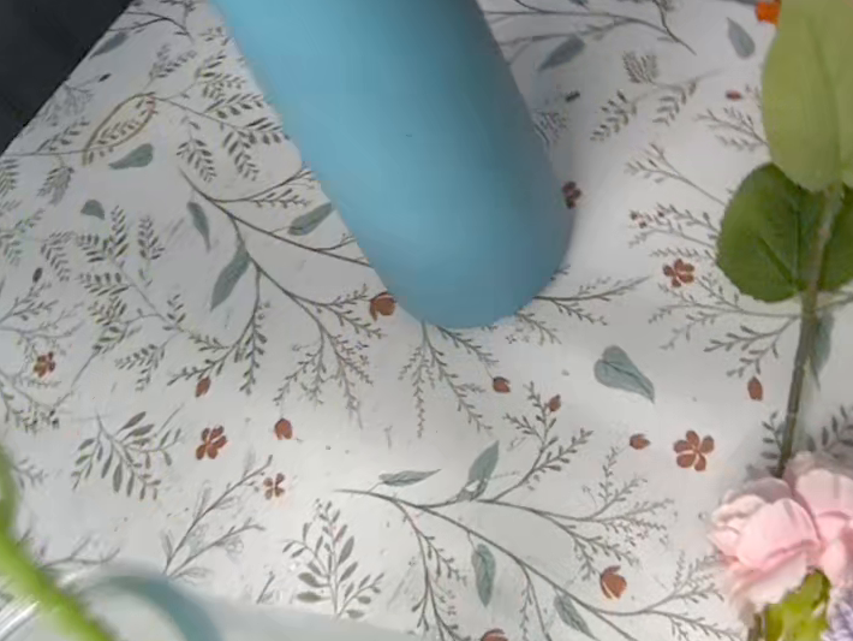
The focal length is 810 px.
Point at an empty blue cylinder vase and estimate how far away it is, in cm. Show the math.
Location: (368, 55)
Edges: (273, 110), (479, 6)
Size in pixels = sqrt((479 - 273)^2 + (110 - 6)^2) = 231 px
Real size: about 7.9 cm
Depth = focal length * real size / size in pixels = 810 * 7.9 / 231 = 27.7 cm
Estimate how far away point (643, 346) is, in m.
0.37
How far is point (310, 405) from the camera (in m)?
0.40
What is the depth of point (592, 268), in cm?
39.8
